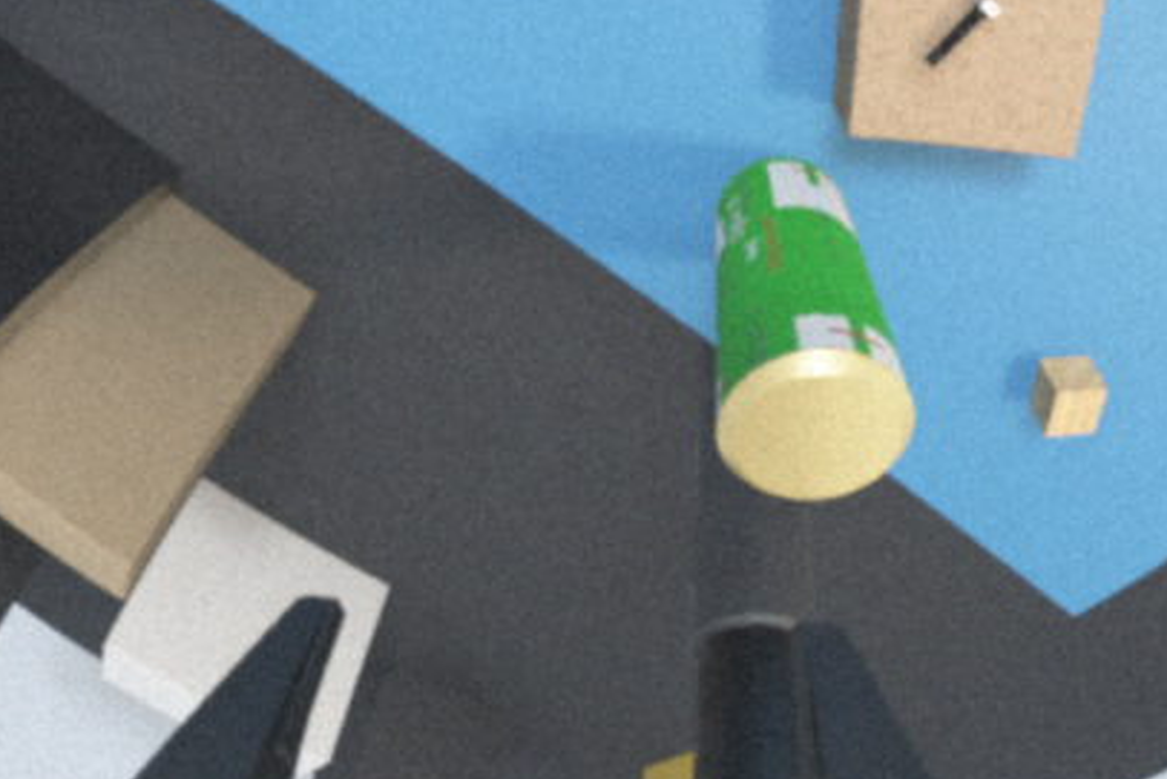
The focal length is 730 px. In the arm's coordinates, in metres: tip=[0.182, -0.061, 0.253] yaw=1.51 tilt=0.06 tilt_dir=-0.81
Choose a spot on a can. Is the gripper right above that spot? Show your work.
Can: at (800, 340)
Spot straight below the gripper: (650, 138)
Gap right in the image ≈ 0.045 m
Gap up in the image ≈ -0.005 m
Image right, in the arm's axes = (cos(yaw), sin(yaw)) = (cos(1.51), sin(1.51)) = (0.061, 0.998)
Image up, in the arm's axes = (-sin(yaw), cos(yaw)) = (-0.998, 0.061)
Move = gap right × image right + gap up × image up = 0.045 × (0.061, 0.998) + (-0.005) × (-0.998, 0.061) = (0.008, 0.045) m
Goal = tip + move = (0.182, -0.061) + (0.008, 0.045) = (0.190, -0.016) m
Distance to move = √(0.008² + 0.045²) = 0.046 m
Lined up (within 0.02 m)? 0.046 ≥ 0.02, so no
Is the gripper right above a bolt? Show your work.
Bolt: at (964, 27)
Spot straight below the gripper: (650, 138)
Gap right in the image ≈ 0.101 m
Gap up in the image ≈ 0.061 m
Image right, in the arm's axes = (cos(yaw), sin(yaw)) = (cos(1.51), sin(1.51)) = (0.061, 0.998)
Image up, in the arm's axes = (-sin(yaw), cos(yaw)) = (-0.998, 0.061)
Move = gap right × image right + gap up × image up = 0.101 × (0.061, 0.998) + 0.061 × (-0.998, 0.061) = (-0.055, 0.105) m
Goal = tip + move = (0.182, -0.061) + (-0.055, 0.105) = (0.127, 0.044) m
Distance to move = √((-0.055)² + 0.105²) = 0.119 m
Lined up (within 0.02 m)? 0.119 ≥ 0.02, so no
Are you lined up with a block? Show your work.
Block: at (1067, 395)
Spot straight below the gripper: (650, 138)
Gap right in the image ≈ 0.196 m
Gap up in the image ≈ -0.099 m
Image right, in the arm's axes = (cos(yaw), sin(yaw)) = (cos(1.51), sin(1.51)) = (0.061, 0.998)
Image up, in the arm's axes = (-sin(yaw), cos(yaw)) = (-0.998, 0.061)
Move = gap right × image right + gap up × image up = 0.196 × (0.061, 0.998) + (-0.099) × (-0.998, 0.061) = (0.111, 0.190) m
Goal = tip + move = (0.182, -0.061) + (0.111, 0.190) = (0.293, 0.129) m
Distance to move = √(0.111² + 0.190²) = 0.220 m
Lined up (within 0.02 m)? 0.220 ≥ 0.02, so no
